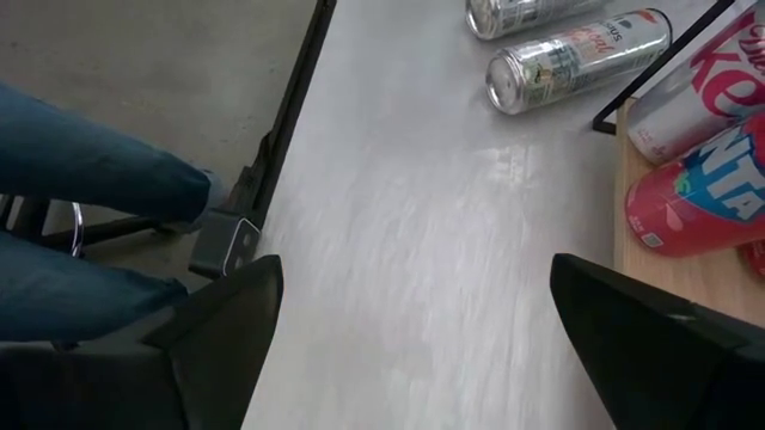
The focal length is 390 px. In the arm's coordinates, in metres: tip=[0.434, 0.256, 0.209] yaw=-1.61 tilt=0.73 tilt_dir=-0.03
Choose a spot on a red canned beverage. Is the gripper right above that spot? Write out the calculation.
Red canned beverage: pixel (695, 204)
Going straight down, the gripper lands at: (393, 335)
Error right in the picture ≈ 0.174 m
Error up in the picture ≈ 0.066 m
Picture right, in the arm's axes = (cos(yaw), sin(yaw)) = (cos(-1.61), sin(-1.61)) = (-0.039, -0.999)
Picture up, in the arm's axes = (-sin(yaw), cos(yaw)) = (0.999, -0.039)
Move = error right × picture right + error up × picture up = 0.174 × (-0.039, -0.999) + 0.066 × (0.999, -0.039) = (0.059, -0.176) m
Target = tip + move = (0.434, 0.256) + (0.059, -0.176) = (0.493, 0.080) m
Length of the move = √(0.059² + (-0.176)²) = 0.186 m
Lined up (within 0.02 m)? 0.186 ≥ 0.02, so no
